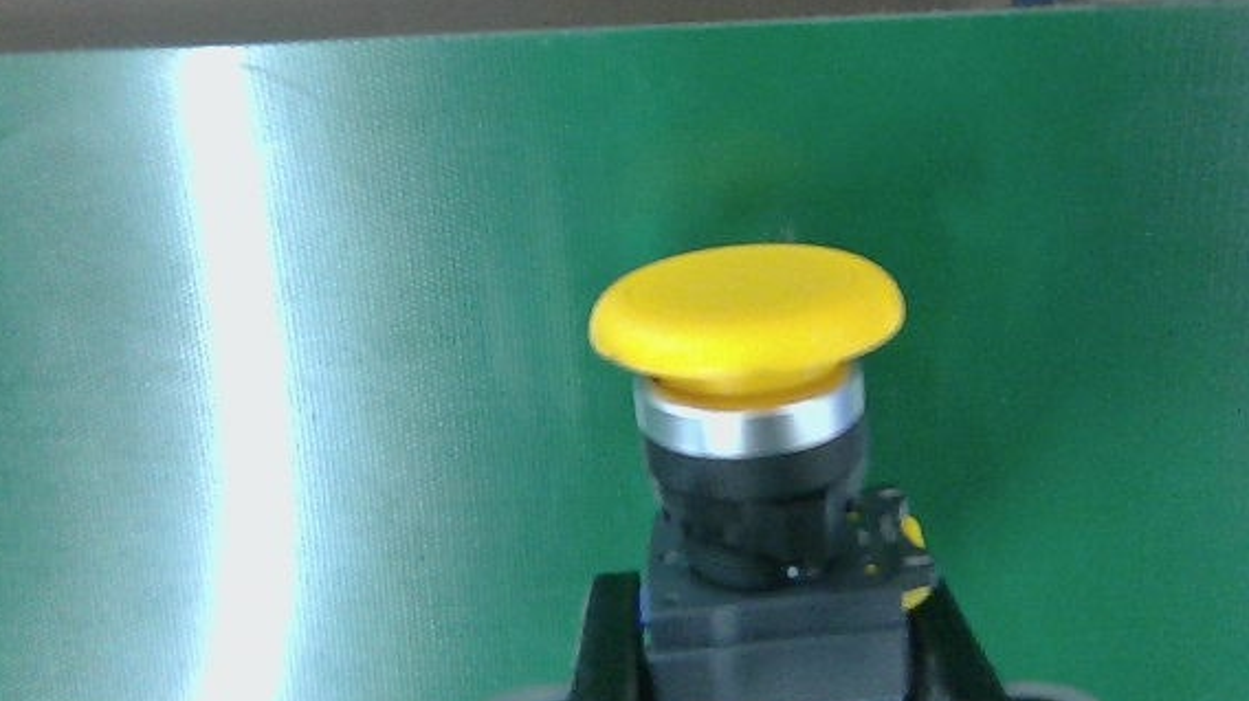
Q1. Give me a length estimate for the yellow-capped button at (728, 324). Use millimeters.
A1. 42 mm

